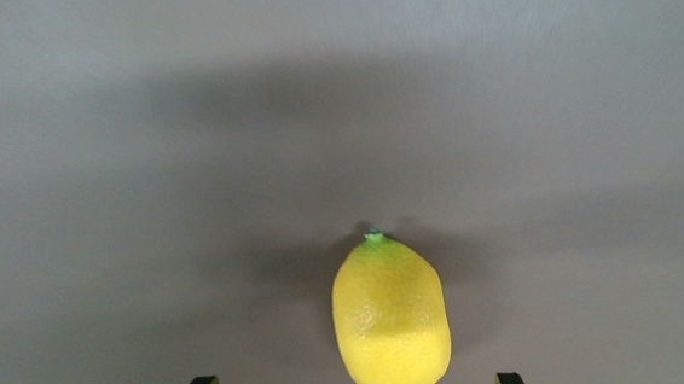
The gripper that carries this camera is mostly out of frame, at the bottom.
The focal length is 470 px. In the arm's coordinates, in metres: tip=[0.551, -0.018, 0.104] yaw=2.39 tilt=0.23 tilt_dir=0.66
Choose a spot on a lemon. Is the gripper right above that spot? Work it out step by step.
Lemon: at (389, 316)
Going straight down, the gripper lands at: (369, 299)
Gap right in the image ≈ 0.009 m
Gap up in the image ≈ -0.007 m
Image right, in the arm's axes = (cos(yaw), sin(yaw)) = (cos(2.39), sin(2.39)) = (-0.731, 0.683)
Image up, in the arm's axes = (-sin(yaw), cos(yaw)) = (-0.683, -0.731)
Move = gap right × image right + gap up × image up = 0.009 × (-0.731, 0.683) + (-0.007) × (-0.683, -0.731) = (-0.002, 0.011) m
New position = tip + move = (0.551, -0.018) + (-0.002, 0.011) = (0.549, -0.007) m
Distance to move = √((-0.002)² + 0.011²) = 0.011 m
Lined up (within 0.02 m)? 0.011 < 0.02, so yes
